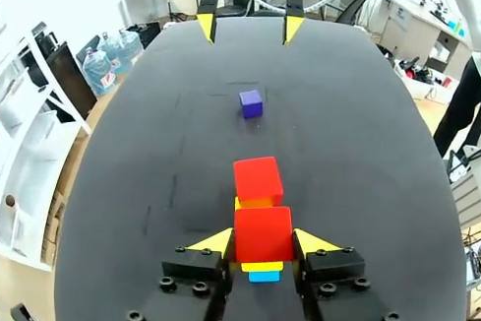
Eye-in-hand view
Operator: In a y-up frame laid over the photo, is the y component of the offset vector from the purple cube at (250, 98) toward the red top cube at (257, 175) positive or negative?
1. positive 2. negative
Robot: 2
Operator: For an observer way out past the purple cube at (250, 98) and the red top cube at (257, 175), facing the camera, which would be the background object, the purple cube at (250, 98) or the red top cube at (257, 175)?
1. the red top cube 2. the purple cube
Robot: 1
